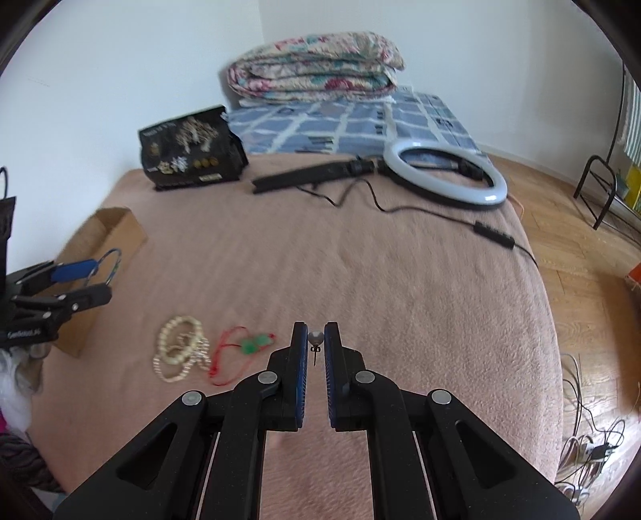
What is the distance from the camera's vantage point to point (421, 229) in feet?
0.997

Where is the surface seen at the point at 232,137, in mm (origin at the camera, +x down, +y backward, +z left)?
(-230, -383, 148)

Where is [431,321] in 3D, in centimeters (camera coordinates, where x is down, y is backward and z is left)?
(5.4, -22.0, -11.4)

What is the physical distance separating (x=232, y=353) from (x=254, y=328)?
0.033 meters

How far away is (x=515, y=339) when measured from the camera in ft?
0.616

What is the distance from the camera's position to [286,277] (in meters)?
0.272

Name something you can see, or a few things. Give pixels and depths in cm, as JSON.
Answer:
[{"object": "small pearl stud earring", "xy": [315, 339], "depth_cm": 12.0}, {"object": "blanket-covered bed", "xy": [401, 280], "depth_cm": 25.5}, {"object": "green pendant", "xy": [244, 346], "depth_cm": 22.1}]

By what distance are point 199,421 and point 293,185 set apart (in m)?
0.380

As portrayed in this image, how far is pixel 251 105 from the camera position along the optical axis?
35.86 inches

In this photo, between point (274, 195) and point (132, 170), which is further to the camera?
point (132, 170)

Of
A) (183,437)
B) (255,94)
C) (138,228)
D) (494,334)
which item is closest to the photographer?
(183,437)

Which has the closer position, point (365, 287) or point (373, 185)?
point (365, 287)

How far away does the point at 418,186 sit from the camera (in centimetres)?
36.1

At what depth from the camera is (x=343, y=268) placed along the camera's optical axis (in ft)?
0.898

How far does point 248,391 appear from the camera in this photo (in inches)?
2.52

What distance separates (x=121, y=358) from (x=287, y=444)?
219mm

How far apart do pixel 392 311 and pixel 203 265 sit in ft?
0.766

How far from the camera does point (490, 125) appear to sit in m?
1.013
